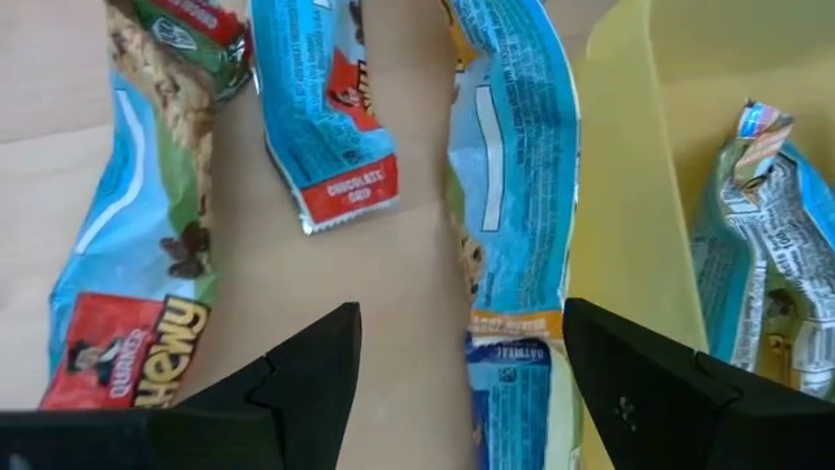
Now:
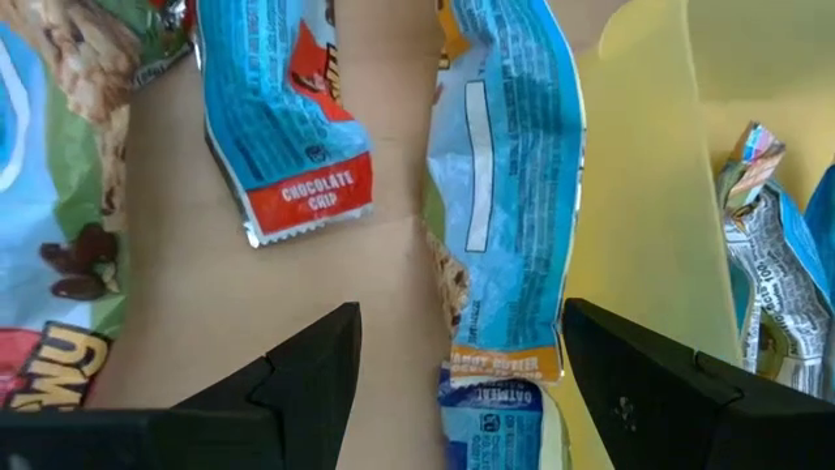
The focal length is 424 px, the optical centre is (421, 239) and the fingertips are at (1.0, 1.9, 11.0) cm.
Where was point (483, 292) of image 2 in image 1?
[497, 264]
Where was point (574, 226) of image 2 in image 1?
[574, 206]
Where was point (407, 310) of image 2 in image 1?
[435, 281]
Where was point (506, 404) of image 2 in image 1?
[522, 360]
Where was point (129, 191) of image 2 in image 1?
[215, 195]
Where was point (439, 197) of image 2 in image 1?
[458, 185]
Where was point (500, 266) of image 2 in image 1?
[510, 243]
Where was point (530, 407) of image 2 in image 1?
[542, 362]
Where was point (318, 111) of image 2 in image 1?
[352, 123]
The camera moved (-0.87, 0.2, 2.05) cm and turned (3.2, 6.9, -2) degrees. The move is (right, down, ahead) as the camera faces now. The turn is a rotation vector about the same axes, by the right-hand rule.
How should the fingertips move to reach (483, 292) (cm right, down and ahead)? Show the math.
In image 1: (497, 264)
Lens distortion: small
With the camera's turn undone = (497, 264) rotated by (-3.2, -6.9, 2) degrees = (444, 289)
Shift in x = 444 - 483 = -39 px
Pixels from centre = 444 - 421 = 23 px
Depth = (focal length * move right - pixels from centre * move ahead) / shift = (424 * (-0.87) - 23 * 2.05) / (-39) = (-368.88 - 47.15) / (-39) = -416.03 / (-39) = 10.7 cm
Right of the camera = (x - centre x) * depth / focal length = (483 - 421) * 10.7 / 424 = 1.6 cm
Down from the camera = (y - centre y) * depth / focal length = (292 - 239) * 10.7 / 424 = 1.3 cm
Offset = (right, down, depth) - fingertips = (1.6, 1.3, 10.7) - (1.0, 1.9, 11.0) = (0.6, -0.6, -0.3) cm
Would the fingertips close on that exact spot? yes
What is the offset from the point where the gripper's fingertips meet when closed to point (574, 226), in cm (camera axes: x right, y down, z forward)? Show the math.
In image 1: (574, 206)
Lens distortion: small
With the camera's turn undone = (574, 206) rotated by (-3.2, -6.9, 2) degrees = (519, 235)
Shift in x = 519 - 574 = -55 px
Pixels from centre = 519 - 421 = 98 px
Depth = (focal length * move right - pixels from centre * move ahead) / shift = (424 * (-0.87) - 98 * 2.05) / (-55) = (-368.88 - 200.9) / (-55) = -569.78 / (-55) = 10.4 cm
Right of the camera = (x - centre x) * depth / focal length = (574 - 421) * 10.4 / 424 = 3.8 cm
Down from the camera = (y - centre y) * depth / focal length = (226 - 239) * 10.4 / 424 = -0.3 cm
Offset = (right, down, depth) - fingertips = (3.8, -0.3, 10.4) - (1.0, 1.9, 11.0) = (2.8, -2.2, -0.6) cm
Would the fingertips close on that exact spot? no
